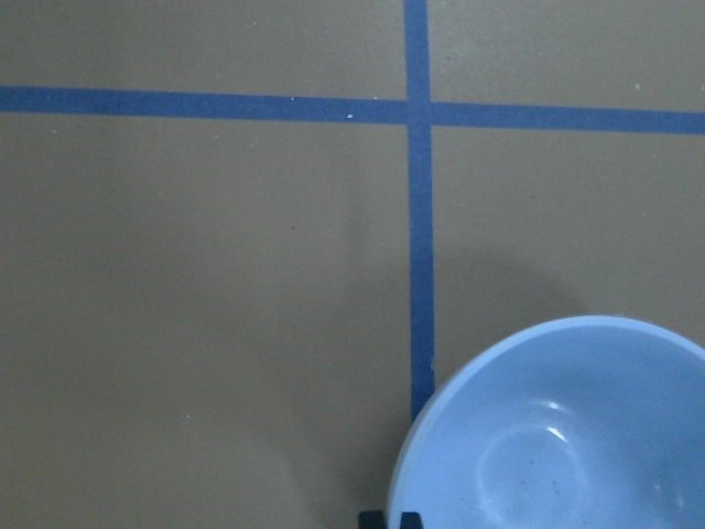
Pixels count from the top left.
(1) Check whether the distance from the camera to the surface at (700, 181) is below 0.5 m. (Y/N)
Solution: Y
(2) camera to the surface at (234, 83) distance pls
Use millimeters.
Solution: Maybe 201 mm.
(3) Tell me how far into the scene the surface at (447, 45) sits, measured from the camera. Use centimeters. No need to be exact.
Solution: The surface at (447, 45) sits about 21 cm away.
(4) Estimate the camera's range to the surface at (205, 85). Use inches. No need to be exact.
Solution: 8 in from the camera.
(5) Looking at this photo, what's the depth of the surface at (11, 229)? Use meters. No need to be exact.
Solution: Depth: 0.19 m.
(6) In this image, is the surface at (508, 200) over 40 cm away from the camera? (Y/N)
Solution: N
